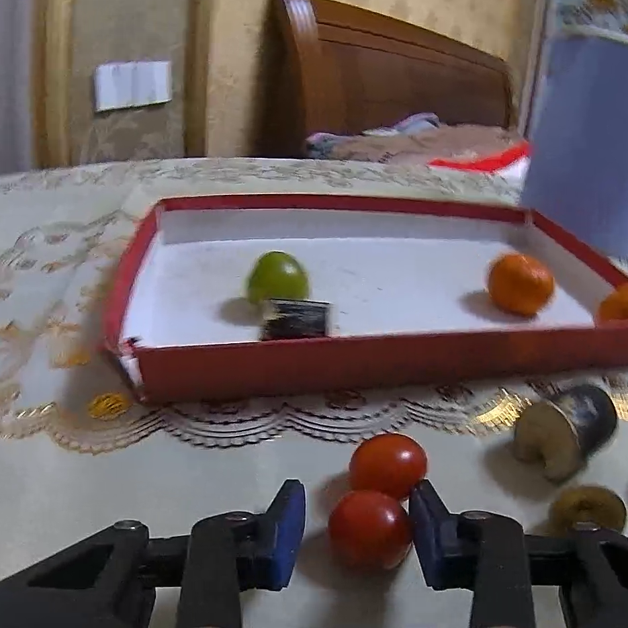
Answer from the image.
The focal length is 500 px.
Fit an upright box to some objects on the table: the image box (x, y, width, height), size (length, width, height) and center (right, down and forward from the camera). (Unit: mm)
1. red cherry tomato: [328, 490, 84, 80], [23, 14, 30], [15, 69, 137] mm

